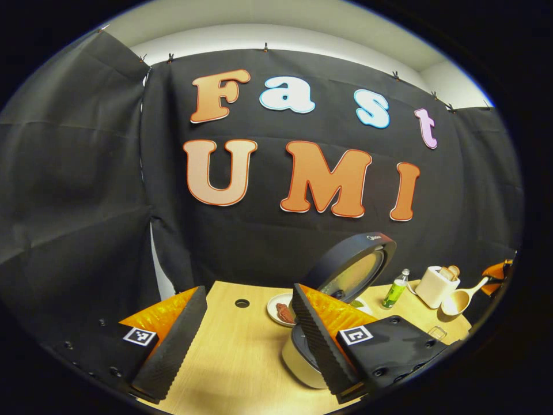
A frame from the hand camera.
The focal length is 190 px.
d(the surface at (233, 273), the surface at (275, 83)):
1047 millimeters.
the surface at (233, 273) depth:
849 millimeters.
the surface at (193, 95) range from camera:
637 millimeters.
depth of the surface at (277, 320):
526 millimeters.
